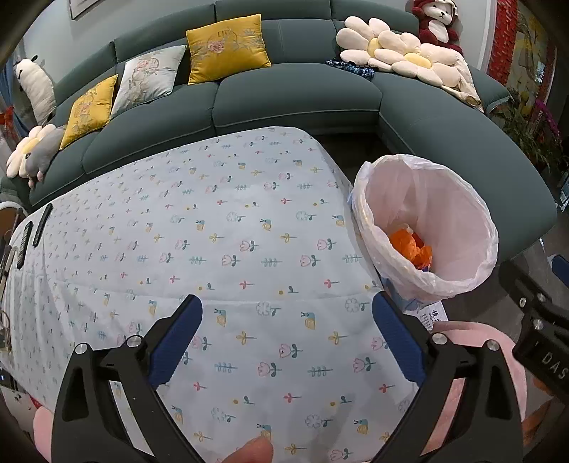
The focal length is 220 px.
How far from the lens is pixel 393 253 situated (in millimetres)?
224

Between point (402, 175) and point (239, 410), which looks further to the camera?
point (402, 175)

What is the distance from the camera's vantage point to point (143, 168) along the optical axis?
15.65 inches

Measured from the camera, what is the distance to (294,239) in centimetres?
27.6

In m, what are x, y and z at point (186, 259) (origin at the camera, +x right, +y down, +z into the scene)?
(-0.130, 0.036, 0.267)

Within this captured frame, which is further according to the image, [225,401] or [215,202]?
[215,202]

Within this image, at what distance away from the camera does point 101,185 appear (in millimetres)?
388

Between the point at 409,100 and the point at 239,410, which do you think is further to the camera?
the point at 409,100

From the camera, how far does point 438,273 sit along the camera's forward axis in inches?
13.91

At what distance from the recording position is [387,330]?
9.1 cm

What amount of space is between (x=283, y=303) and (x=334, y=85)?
2.782 ft

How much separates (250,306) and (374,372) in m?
0.153

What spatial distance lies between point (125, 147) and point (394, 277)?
992 millimetres

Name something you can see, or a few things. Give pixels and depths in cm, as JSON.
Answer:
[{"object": "counter", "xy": [231, 221], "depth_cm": 29.7}]

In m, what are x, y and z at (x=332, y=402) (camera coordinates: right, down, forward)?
(0.047, 0.169, 0.165)

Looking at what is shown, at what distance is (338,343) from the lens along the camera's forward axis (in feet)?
0.658

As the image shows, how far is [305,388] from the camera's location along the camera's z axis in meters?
0.176

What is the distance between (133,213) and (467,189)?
0.596 meters
